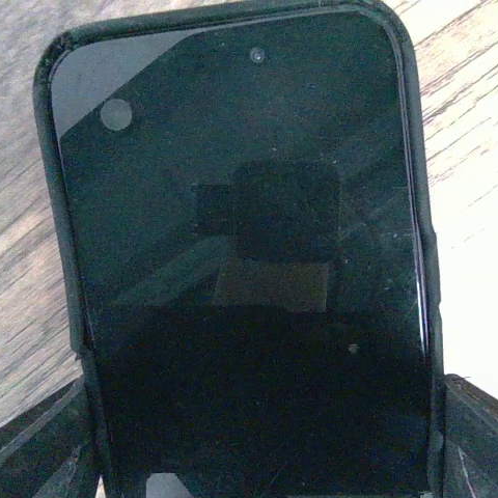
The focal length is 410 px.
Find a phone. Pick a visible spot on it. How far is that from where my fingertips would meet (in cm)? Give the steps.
Where the fingertips would meet: pixel (267, 400), depth ≈ 9.5 cm
Phone: pixel (233, 147), depth ≈ 8.1 cm
Forward = object depth - fingertip depth = 8.1 - 9.5 = -1.4 cm
Right of the fingertips ≈ -0.7 cm
Down from the fingertips ≈ -5.5 cm
Distance = √(forward² + right² + down²) = √((-1.4)² + (-0.7)² + (-5.5)²) = 5.7 cm
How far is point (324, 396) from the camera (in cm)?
8.4
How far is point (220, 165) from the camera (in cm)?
8.1
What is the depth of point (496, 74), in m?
0.09
